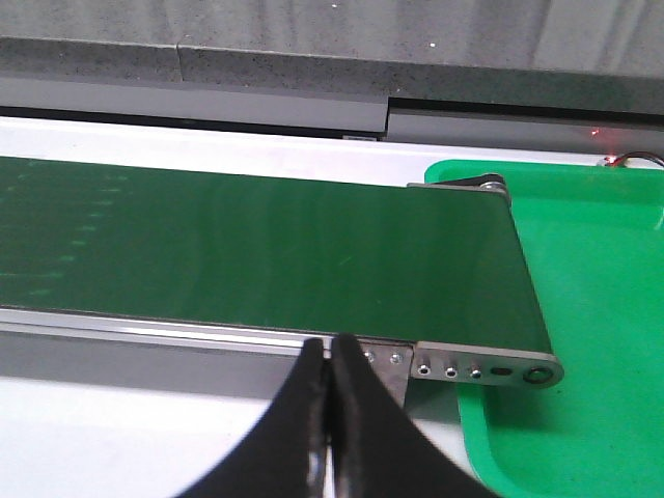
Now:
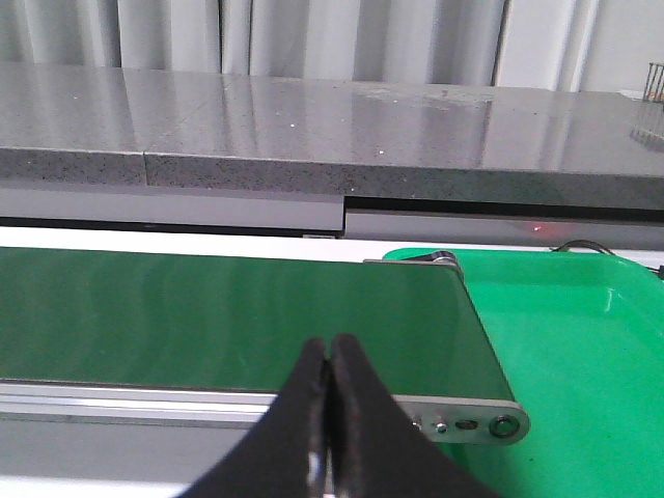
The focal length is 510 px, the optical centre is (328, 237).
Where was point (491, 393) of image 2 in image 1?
[528, 344]
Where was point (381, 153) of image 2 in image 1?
[432, 46]
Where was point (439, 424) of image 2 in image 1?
[474, 371]
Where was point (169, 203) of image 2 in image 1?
[206, 100]
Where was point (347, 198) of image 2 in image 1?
[391, 99]
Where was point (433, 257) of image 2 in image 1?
[480, 181]
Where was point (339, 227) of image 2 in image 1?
[382, 128]
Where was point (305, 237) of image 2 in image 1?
[345, 138]
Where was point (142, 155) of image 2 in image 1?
[176, 48]
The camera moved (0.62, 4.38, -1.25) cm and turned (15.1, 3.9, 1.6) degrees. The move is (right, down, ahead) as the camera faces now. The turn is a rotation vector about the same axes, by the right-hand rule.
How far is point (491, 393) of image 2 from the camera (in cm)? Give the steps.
In image 1: (528, 344)
Lens distortion: small
Corrected for the turn = (528, 344) rotated by (-15.1, -3.9, -1.6) degrees = (511, 486)
Parallax in y = 486 - 393 = 93 px
Pixels from centre = 486 - 237 = 249 px
Depth = (focal length * move down - pixels from centre * move ahead) / parallax = (510 * 4.38 - 249 * (-1.25)) / 93 = (2233.8 - (-311.25)) / 93 = 2545.05 / 93 = 27.4 cm
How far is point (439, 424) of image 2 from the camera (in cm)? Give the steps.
In image 1: (474, 371)
Lens distortion: small
Corrected for the turn = (474, 371) rotated by (-15.1, -3.9, -1.6) degrees = (457, 521)
Parallax in y = 521 - 424 = 97 px
Pixels from centre = 521 - 237 = 284 px
Depth = (focal length * move down - pixels from centre * move ahead) / parallax = (510 * 4.38 - 284 * (-1.25)) / 97 = (2233.8 - (-355)) / 97 = 2588.8 / 97 = 26.7 cm
